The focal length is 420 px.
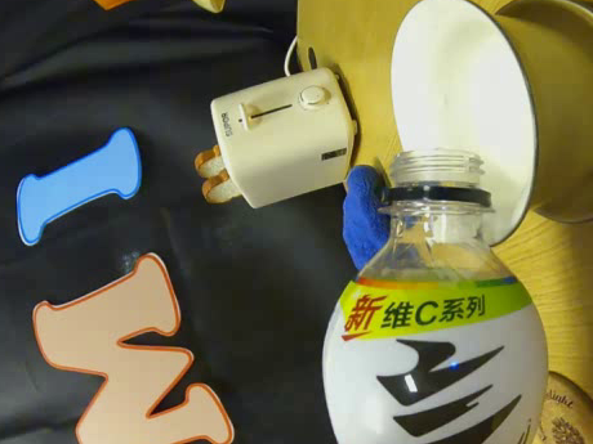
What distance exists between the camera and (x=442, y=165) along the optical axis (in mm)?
95

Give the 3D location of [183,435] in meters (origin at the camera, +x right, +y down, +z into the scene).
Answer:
(-0.223, 0.386, 0.605)

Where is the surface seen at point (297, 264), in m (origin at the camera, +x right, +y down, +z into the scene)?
(0.001, 0.082, 0.711)

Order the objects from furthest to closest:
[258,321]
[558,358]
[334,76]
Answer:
[258,321] > [334,76] > [558,358]

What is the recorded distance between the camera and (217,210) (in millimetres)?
740

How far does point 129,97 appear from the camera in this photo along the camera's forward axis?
2.502 feet

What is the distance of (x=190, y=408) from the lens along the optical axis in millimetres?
624

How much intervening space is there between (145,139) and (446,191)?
0.77 metres

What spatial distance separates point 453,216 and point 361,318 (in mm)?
35

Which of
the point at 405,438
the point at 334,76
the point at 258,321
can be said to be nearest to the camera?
the point at 405,438

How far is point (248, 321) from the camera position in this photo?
2.239 feet

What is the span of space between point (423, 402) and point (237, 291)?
64.9 cm

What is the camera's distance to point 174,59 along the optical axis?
0.78 m

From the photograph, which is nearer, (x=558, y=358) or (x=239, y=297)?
(x=558, y=358)

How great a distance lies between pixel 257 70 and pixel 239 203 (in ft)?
1.04

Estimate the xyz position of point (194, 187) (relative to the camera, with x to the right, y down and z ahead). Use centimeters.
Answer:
(-19.0, -7.7, 74.3)

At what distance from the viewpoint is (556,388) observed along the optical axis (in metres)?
0.18

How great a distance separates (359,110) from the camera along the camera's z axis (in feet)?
1.55

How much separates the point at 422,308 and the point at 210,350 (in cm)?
65.2

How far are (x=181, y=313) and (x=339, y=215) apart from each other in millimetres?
340

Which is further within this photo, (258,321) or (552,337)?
(258,321)

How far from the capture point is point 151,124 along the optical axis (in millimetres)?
764
